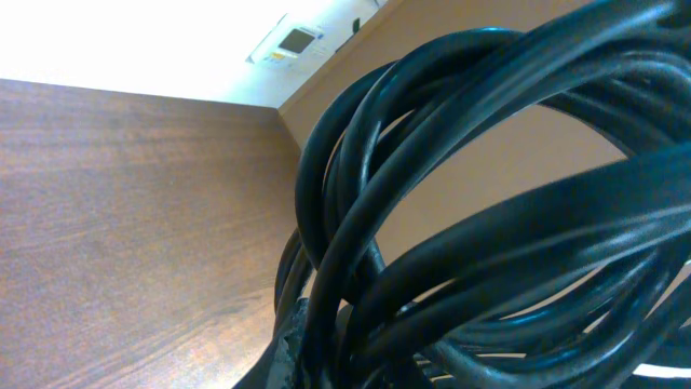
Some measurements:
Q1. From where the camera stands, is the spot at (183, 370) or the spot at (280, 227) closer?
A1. The spot at (183, 370)

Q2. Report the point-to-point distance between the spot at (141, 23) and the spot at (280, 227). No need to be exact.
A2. 415 millimeters

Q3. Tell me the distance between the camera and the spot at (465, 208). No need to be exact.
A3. 797 millimeters

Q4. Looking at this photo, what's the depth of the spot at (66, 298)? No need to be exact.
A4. 387 millimeters

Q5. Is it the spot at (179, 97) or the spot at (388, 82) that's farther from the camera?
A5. The spot at (179, 97)

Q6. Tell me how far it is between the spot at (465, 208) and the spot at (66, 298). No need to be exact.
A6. 719 millimeters

